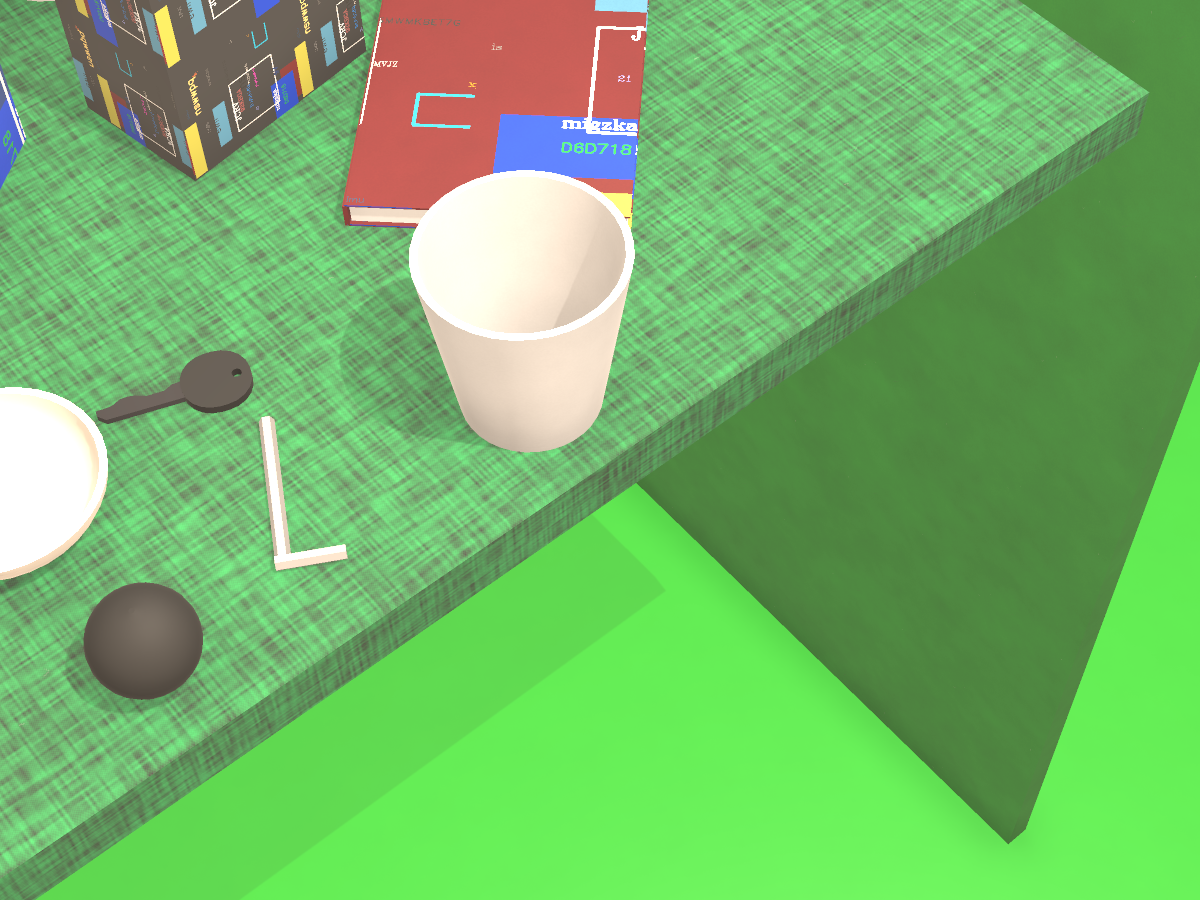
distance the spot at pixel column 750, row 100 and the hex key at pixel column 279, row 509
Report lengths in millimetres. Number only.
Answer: 281
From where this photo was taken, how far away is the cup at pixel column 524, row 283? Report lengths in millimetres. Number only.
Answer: 754
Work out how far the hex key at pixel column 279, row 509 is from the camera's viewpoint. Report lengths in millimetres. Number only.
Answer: 726
